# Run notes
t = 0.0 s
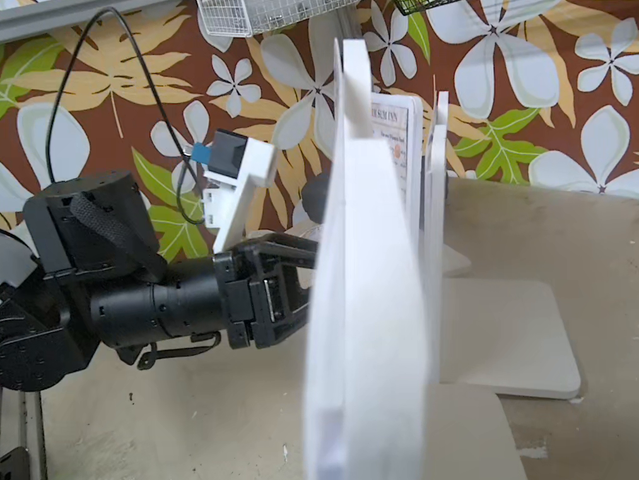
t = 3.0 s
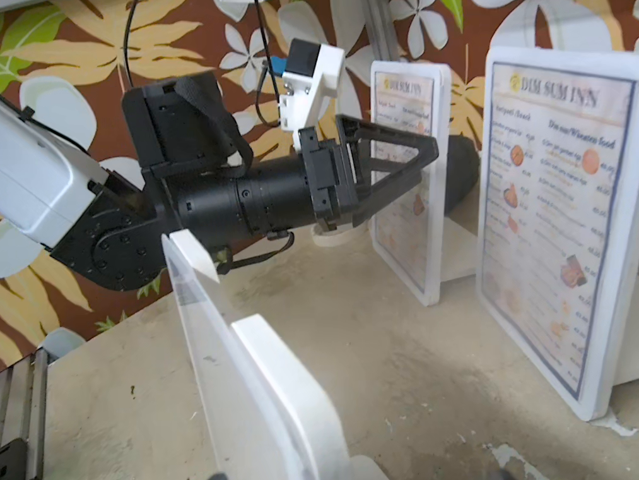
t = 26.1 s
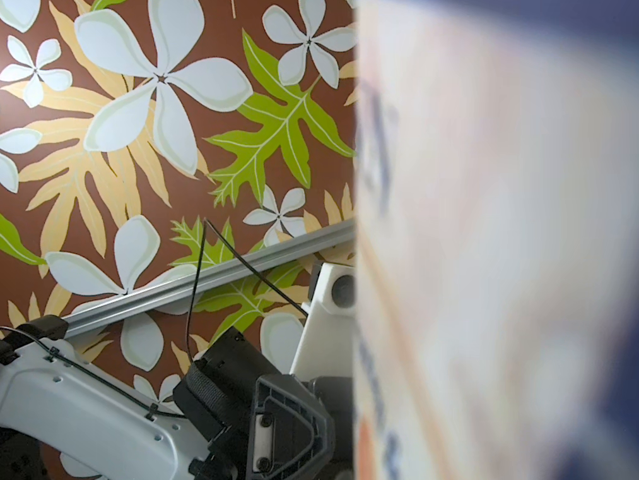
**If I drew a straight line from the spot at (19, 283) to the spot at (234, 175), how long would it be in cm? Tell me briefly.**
About 35.6 cm, straight-line.

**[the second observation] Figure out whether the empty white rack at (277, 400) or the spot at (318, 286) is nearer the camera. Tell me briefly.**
Closer: the empty white rack at (277, 400)

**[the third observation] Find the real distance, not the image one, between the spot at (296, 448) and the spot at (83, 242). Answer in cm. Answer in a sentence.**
I'd say 57.9 cm.

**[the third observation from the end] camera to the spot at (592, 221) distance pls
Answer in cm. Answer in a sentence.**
It's roughly 51.5 cm from the lens.

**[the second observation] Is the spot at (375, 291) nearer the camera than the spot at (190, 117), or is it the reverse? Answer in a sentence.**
The spot at (190, 117) is nearer the lens.

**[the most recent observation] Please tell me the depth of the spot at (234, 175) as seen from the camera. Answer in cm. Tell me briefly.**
Maybe 68.8 cm.

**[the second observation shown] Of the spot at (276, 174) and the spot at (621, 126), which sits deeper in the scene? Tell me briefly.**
The spot at (276, 174).

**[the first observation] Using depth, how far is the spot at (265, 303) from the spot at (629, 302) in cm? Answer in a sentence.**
I get 34.7 cm.

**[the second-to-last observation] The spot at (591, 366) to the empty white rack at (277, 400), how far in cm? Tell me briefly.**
Around 25.5 cm.

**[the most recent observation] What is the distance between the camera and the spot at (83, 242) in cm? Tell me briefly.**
Roughly 68.5 cm.

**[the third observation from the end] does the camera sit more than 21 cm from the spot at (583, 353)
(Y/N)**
Y

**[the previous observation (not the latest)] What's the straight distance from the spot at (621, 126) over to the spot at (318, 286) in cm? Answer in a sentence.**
I get 38.6 cm.

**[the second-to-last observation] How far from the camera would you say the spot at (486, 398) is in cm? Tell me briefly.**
32.4 cm, roughly.

